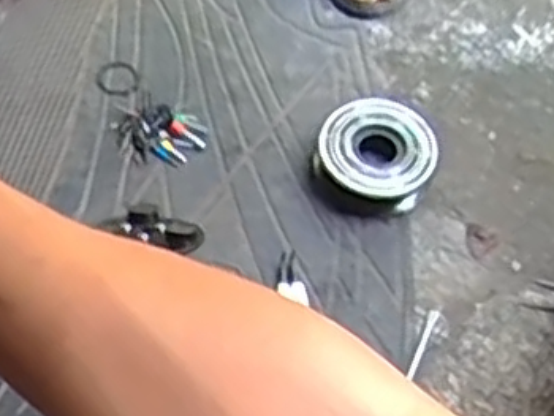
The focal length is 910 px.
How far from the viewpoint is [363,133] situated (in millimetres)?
864

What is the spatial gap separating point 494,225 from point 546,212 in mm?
52

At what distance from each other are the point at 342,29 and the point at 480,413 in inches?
17.30

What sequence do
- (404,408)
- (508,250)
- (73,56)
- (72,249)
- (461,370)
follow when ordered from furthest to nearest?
(73,56) → (508,250) → (461,370) → (72,249) → (404,408)

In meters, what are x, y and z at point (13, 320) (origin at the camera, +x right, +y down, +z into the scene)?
(-0.103, 0.044, 0.348)

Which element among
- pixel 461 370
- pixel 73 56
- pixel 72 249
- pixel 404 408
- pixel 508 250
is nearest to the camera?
pixel 404 408

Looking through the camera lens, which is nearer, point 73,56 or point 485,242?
point 485,242

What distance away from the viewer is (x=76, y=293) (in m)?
0.342

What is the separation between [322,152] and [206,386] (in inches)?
21.50

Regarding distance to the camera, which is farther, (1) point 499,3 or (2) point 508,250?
(1) point 499,3

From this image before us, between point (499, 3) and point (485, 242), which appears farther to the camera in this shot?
point (499, 3)

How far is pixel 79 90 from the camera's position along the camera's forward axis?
90.5cm

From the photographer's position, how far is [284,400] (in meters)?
0.309

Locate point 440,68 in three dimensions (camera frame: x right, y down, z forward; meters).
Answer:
(0.167, -0.142, 0.969)

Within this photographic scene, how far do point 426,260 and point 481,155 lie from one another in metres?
0.124

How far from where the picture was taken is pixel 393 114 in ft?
2.808

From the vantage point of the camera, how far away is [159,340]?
32.3 cm

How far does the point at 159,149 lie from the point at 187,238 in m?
0.138

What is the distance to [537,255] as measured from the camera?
84.1 centimetres

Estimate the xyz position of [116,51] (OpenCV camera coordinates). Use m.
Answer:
(-0.163, -0.159, 0.936)

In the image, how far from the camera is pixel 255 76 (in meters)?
0.927

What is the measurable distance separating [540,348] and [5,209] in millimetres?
535

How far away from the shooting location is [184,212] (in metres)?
0.841
